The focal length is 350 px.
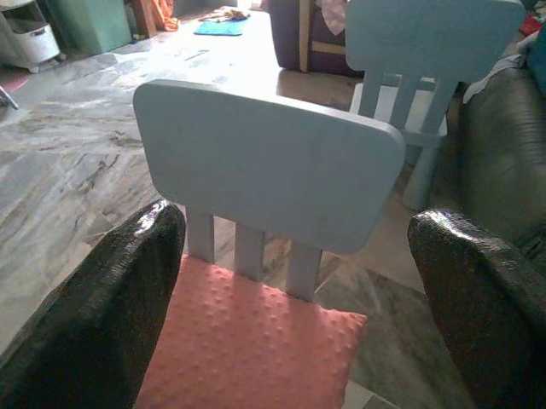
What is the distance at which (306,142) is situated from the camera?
0.419 metres

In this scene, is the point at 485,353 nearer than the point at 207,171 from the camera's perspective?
Yes

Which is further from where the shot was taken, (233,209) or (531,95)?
(531,95)

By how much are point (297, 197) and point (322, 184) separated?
0.138 feet

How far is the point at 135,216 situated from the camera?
84mm

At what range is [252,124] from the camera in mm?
436

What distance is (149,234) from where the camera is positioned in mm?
76

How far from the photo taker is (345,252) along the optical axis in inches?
18.78

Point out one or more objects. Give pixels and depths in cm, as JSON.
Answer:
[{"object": "pillow", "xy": [257, 349], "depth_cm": 46.2}]

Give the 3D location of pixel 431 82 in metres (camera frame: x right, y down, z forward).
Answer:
(0.422, -0.306, 0.931)

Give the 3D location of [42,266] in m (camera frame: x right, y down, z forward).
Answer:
(-0.705, 0.215, 1.038)

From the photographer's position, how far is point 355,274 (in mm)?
1002

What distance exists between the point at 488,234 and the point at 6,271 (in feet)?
4.251

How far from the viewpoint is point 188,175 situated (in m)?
0.514

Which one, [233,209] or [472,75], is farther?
[472,75]

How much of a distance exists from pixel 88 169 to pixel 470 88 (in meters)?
1.425

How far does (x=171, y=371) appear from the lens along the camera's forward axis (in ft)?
1.473

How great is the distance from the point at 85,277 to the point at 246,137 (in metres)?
0.394
